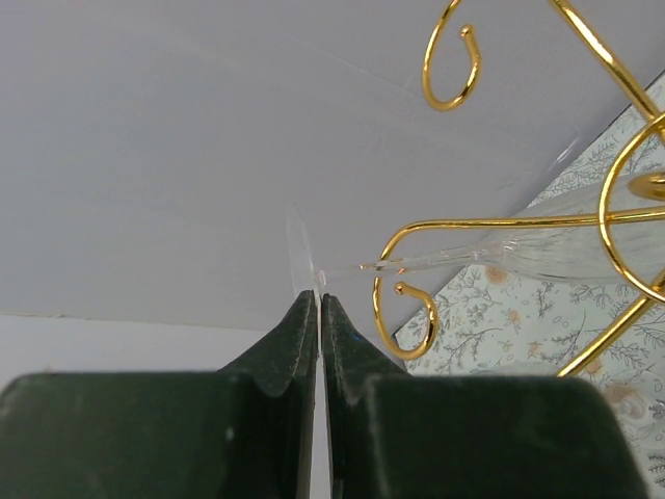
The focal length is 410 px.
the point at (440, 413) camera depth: 0.032 m.
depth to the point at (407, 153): 0.441 m.
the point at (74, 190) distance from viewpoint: 0.399 m.
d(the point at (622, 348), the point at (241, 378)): 0.475 m.
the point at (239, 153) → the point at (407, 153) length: 0.178 m.
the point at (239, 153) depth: 0.402 m.
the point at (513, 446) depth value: 0.030 m.
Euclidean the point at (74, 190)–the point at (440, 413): 0.453 m.
